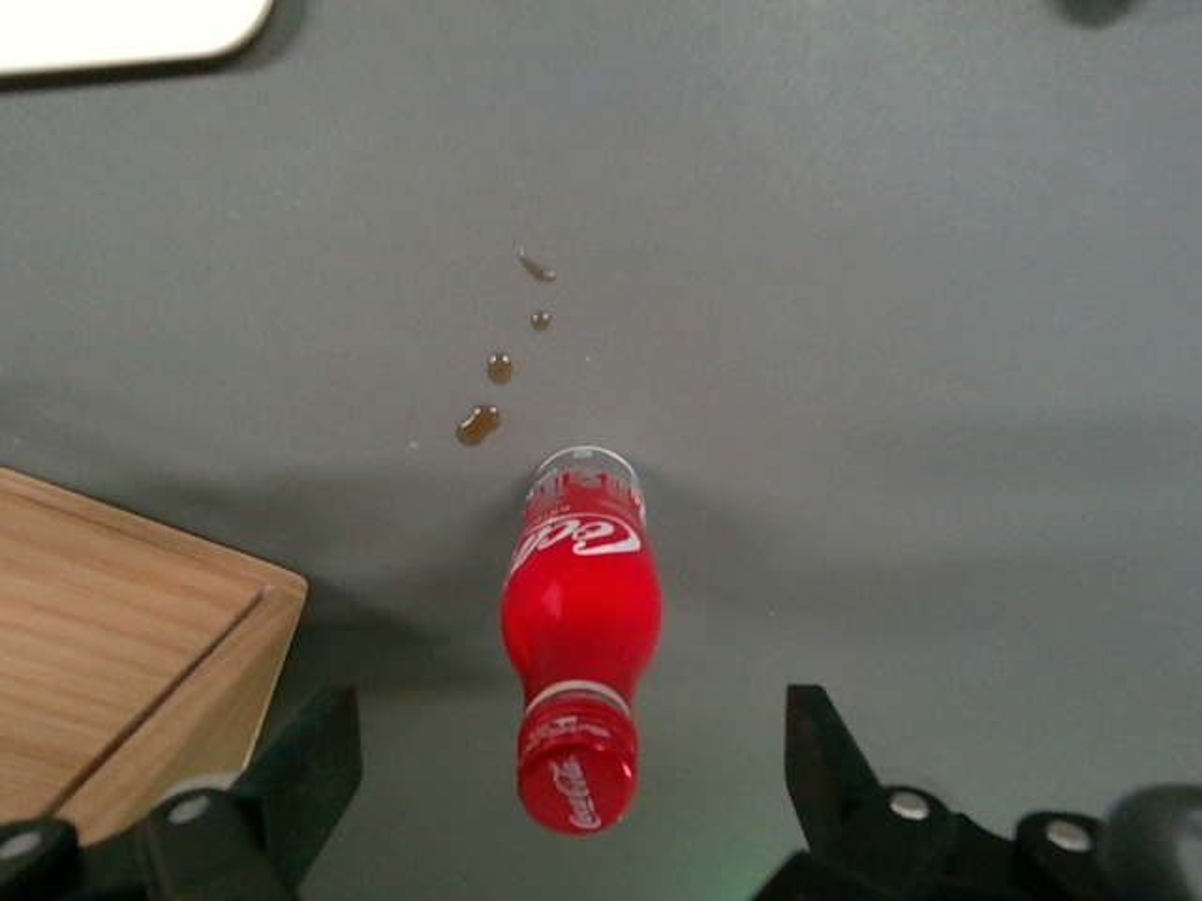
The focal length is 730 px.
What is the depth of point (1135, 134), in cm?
30.3
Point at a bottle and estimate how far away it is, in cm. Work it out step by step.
Position in the image: (583, 609)
Endpoints: (504, 640), (656, 640)
Size in the image = 656 - 504 = 152 px
True size ≈ 4.6 cm
Distance = focal length · true size / size in the image = 730 · 4.6 / 152 = 22.1 cm
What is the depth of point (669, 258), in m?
0.31
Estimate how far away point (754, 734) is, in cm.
38.0
